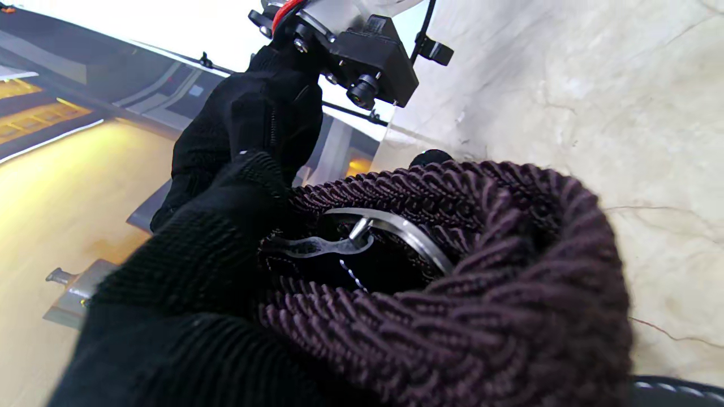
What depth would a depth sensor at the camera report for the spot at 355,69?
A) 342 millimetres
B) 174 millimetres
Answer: B)
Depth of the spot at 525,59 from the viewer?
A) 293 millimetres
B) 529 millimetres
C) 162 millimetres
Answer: A)
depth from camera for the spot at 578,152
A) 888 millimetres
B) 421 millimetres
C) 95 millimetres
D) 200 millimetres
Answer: D)
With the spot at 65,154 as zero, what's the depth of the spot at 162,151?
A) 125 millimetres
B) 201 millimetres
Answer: A)
